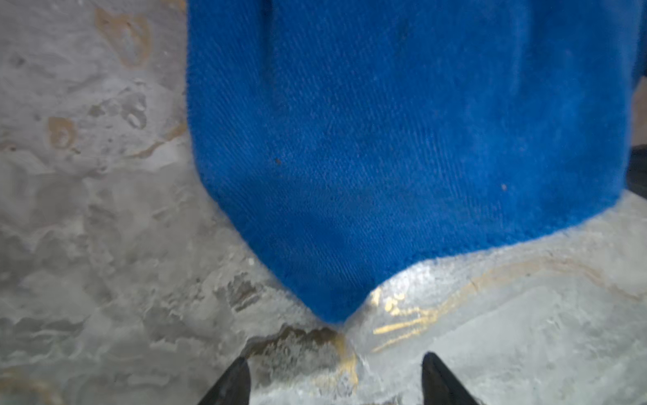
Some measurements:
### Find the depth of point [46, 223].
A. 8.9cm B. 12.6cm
A.

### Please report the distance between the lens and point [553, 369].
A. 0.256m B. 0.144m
B.

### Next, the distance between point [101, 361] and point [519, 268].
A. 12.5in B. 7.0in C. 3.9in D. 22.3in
B.

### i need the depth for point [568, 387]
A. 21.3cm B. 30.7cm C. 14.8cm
C.

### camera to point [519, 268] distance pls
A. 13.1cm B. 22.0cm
A.

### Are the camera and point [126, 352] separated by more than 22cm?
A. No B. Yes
A.

